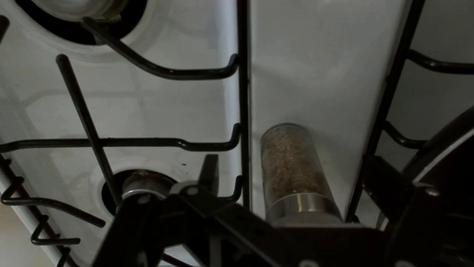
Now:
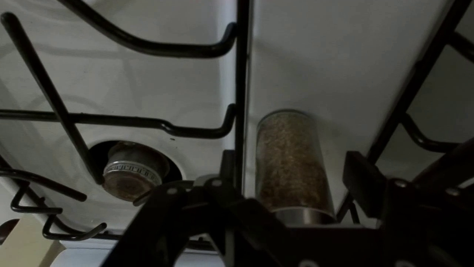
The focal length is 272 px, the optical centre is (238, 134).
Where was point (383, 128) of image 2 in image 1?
[370, 135]
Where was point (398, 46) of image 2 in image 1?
[368, 63]
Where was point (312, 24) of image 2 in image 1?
[297, 50]
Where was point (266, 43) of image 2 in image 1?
[263, 68]
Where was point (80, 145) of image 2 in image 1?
[106, 169]
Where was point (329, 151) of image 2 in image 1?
[325, 162]
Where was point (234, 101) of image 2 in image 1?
[239, 120]
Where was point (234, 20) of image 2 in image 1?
[236, 52]
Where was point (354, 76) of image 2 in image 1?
[337, 91]
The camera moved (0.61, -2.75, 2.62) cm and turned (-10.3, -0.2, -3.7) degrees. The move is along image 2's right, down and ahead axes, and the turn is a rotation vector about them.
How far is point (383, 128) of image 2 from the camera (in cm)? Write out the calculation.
Match in image 1: (370, 135)
Lens distortion: small
Without the rotation = (370, 135) rotated by (10.3, 0.2, 3.7) degrees = (374, 94)
Shift in y = 94 − 128 = -34 px
Pixels from centre = 94 − 134 = -40 px
Depth = (focal length × move down − pixels from centre × move ahead) / shift = (272 × (-2.75) − (-40) × 2.62) / (-34) = (-748 − (-104.8)) / (-34) = -643.2 / (-34) = 18.9 cm
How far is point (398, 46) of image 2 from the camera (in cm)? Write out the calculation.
Match in image 1: (368, 63)
Lens distortion: small
Without the rotation = (368, 63) rotated by (10.3, 0.2, 3.7) degrees = (384, 17)
Shift in y = 17 − 46 = -29 px
Pixels from centre = 17 − 134 = -117 px
Depth = (focal length × move down − pixels from centre × move ahead) / shift = (272 × (-2.75) − (-117) × 2.62) / (-29) = (-748 − (-306.54)) / (-29) = -441.46 / (-29) = 15.2 cm
